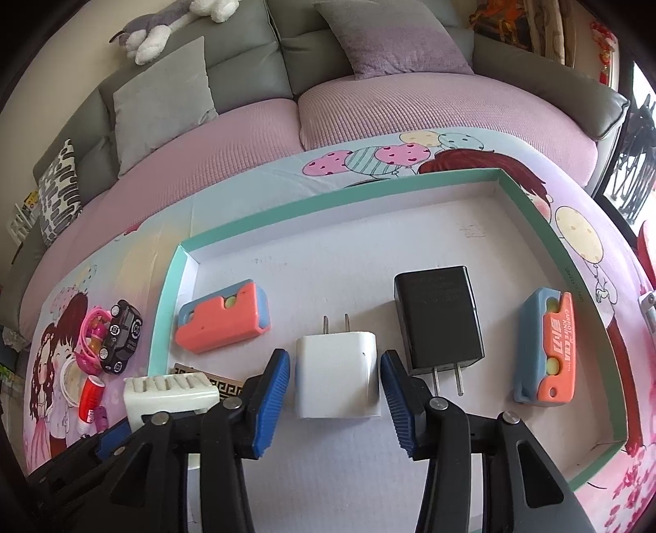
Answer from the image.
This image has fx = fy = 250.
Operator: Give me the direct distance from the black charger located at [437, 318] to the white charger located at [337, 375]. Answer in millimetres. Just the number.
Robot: 55
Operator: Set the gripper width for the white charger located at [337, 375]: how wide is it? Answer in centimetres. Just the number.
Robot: 3.9
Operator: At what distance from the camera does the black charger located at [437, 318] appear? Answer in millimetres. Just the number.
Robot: 114
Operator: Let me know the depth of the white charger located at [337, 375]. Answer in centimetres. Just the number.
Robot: 11.0
